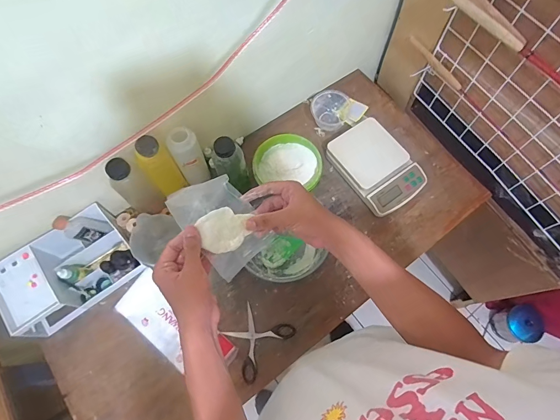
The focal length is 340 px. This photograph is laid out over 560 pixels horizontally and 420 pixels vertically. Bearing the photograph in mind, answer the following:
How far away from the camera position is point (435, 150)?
0.865m

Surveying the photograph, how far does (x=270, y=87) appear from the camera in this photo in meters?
0.817

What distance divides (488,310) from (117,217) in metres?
1.413

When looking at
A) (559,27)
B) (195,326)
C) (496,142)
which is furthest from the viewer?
(496,142)

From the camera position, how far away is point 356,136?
810 mm

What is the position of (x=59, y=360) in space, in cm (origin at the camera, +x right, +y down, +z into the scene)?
(-43.3, 29.5, 70.8)

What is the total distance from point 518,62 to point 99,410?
3.427ft

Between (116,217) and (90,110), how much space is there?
0.307 m

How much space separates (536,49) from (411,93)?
0.373 metres

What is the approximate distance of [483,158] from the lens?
0.835 metres

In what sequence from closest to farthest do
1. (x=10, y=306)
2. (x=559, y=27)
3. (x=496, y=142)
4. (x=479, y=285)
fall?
(x=559, y=27) → (x=10, y=306) → (x=496, y=142) → (x=479, y=285)

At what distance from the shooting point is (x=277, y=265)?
2.480 feet

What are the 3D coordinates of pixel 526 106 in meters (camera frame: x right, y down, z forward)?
(0.507, -0.212, 0.674)

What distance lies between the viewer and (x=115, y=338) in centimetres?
71.6

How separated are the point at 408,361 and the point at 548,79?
0.592 m

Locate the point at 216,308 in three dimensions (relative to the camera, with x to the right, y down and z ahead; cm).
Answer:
(-8.3, 13.0, 46.0)

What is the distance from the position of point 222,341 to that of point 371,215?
1.391 ft

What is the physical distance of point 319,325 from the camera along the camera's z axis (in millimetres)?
717

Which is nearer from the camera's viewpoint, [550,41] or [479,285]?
[550,41]

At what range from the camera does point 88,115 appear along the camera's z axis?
1.850 feet

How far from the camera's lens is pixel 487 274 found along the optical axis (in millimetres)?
1078

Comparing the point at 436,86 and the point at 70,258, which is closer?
the point at 70,258

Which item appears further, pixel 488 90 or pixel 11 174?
pixel 488 90
